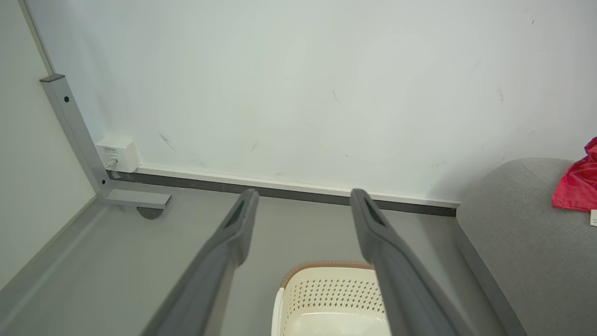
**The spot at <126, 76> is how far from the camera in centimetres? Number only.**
57

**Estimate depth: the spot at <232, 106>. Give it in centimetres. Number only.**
61

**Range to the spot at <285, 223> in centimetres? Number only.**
71

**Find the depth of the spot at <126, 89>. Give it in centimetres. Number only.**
59

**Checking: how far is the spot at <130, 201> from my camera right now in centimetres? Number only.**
61

